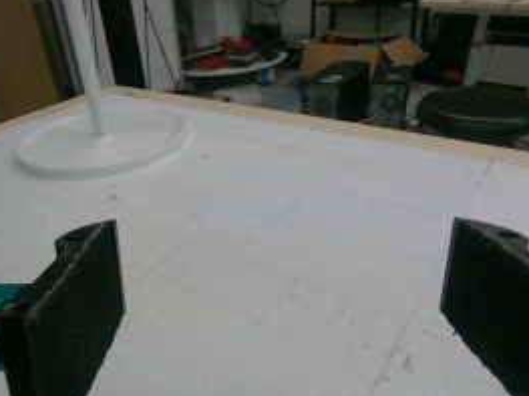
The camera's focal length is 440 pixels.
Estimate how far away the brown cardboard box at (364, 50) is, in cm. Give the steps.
Real span: about 71.3 cm
Edge pixels: (301, 55), (420, 47)
Apparent span = sqrt((420 - 301)^2 + (55 - 47)^2) = 119 px
Depth = focal length * real span / apparent span = 440 * 71.3 / 119 = 263.6 cm
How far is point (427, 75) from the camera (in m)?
2.709
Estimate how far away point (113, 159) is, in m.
0.484
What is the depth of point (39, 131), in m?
0.576
